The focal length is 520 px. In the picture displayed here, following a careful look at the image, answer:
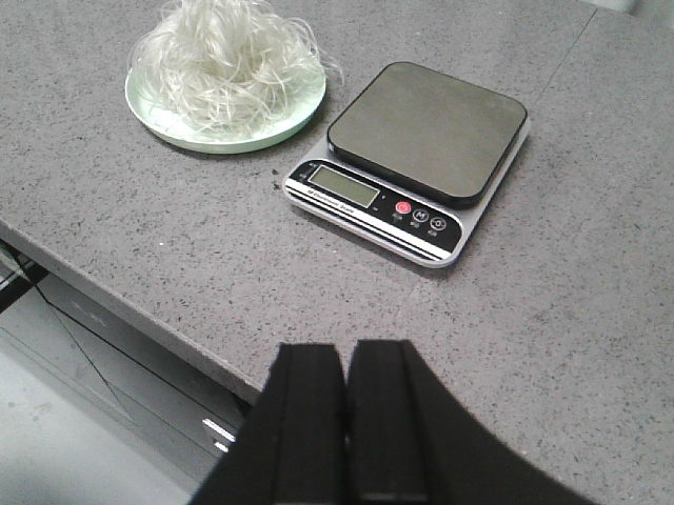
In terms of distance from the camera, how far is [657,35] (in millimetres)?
625

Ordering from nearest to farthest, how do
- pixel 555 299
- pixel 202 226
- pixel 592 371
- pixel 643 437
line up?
pixel 643 437 < pixel 592 371 < pixel 555 299 < pixel 202 226

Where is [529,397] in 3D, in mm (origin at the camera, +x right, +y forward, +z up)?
(123, 329, -99)

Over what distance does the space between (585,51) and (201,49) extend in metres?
0.428

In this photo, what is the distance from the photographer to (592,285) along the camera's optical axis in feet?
1.265

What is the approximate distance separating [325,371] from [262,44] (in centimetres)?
41.3

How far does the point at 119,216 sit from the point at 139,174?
0.155ft

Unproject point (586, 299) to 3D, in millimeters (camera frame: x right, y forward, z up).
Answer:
(182, 378, -43)

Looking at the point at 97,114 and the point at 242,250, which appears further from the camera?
the point at 97,114

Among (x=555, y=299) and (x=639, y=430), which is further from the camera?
(x=555, y=299)

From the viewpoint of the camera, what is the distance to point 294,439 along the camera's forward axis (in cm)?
8.0

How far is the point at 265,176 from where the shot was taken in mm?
441

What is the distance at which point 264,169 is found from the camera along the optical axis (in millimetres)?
446

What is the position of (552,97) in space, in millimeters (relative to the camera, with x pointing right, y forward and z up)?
(223, 534, 146)

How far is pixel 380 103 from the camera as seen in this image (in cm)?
45.2

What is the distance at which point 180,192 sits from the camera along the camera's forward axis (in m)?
0.425

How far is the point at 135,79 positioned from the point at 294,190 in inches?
8.10

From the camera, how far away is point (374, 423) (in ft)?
0.280

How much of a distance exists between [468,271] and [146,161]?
0.282 metres

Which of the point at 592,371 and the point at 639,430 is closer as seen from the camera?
the point at 639,430

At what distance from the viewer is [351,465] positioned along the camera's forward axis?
3.04 inches

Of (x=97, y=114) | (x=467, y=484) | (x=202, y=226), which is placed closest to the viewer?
(x=467, y=484)

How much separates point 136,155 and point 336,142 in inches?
6.90
